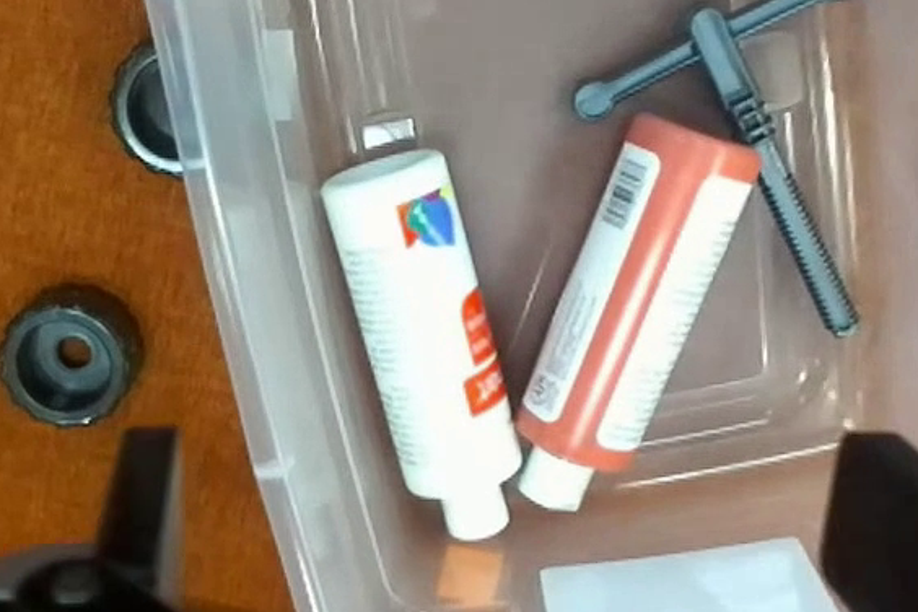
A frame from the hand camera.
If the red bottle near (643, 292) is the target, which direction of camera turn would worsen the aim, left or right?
Left
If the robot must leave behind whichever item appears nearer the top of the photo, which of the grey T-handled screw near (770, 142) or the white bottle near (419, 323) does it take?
The white bottle
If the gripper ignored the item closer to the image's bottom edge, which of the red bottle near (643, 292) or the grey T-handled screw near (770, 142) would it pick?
The grey T-handled screw
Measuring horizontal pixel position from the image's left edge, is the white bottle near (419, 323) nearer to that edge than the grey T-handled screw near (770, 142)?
Yes
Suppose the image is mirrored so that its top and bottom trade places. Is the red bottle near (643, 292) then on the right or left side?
Right
